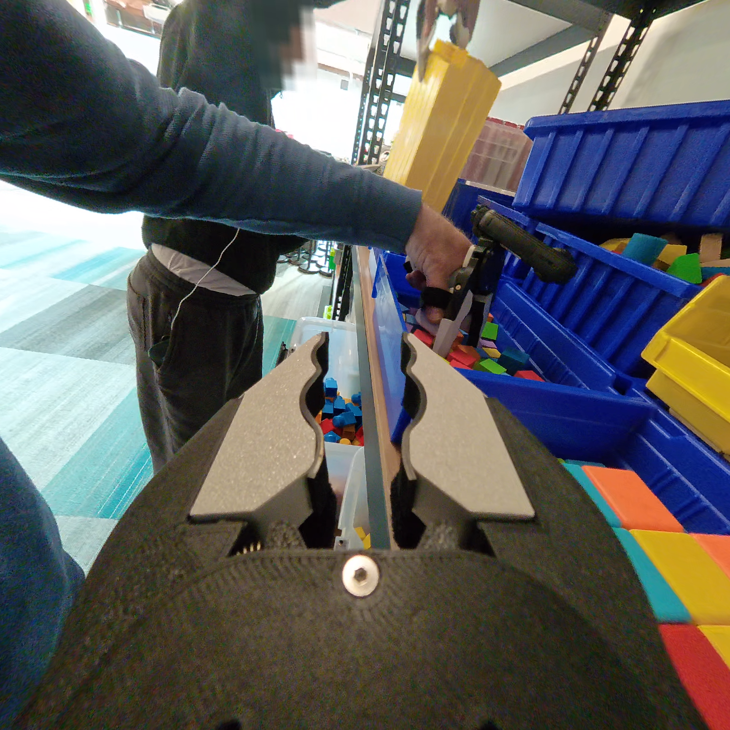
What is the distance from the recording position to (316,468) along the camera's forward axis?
0.072 m

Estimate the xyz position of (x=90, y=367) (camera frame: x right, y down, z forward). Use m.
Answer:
(-1.604, 0.017, 1.791)

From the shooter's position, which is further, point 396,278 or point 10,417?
point 10,417

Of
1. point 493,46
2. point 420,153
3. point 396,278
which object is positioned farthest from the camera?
point 493,46

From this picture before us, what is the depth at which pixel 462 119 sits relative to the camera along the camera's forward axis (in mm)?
501

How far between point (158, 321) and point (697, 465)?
0.814 m

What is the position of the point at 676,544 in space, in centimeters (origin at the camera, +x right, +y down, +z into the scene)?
(17.0, 9.8, 16.7)

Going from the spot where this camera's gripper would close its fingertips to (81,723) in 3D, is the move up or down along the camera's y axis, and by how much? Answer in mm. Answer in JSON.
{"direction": "down", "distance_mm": 57}

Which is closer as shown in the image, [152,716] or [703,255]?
[152,716]

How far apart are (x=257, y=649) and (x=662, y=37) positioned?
1.332 m

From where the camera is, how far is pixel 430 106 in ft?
1.566

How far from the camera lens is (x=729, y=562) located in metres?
0.165

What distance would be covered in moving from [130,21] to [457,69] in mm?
5703

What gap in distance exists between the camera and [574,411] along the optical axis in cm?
25.8

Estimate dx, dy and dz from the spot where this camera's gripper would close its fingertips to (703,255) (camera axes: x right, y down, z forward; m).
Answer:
(0.358, -0.101, 0.172)

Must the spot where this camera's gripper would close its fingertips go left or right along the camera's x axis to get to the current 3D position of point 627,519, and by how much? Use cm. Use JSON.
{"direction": "right", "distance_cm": 14.9}

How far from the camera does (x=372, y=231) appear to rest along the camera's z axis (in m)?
0.336

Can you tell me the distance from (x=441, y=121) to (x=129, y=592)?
0.639 meters

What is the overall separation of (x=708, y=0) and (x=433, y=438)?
122.6cm

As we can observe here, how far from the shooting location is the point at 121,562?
0.178 feet

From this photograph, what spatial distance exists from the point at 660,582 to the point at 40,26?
1.563 feet

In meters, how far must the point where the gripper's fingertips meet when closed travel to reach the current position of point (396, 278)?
0.368

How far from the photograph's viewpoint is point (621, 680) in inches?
1.57

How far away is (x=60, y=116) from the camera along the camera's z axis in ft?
0.708

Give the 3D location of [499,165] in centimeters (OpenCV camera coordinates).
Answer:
(45.6, -67.7, 104.3)

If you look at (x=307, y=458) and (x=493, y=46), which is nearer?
(x=307, y=458)

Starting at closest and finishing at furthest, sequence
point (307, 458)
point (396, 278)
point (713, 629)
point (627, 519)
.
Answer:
1. point (307, 458)
2. point (713, 629)
3. point (627, 519)
4. point (396, 278)
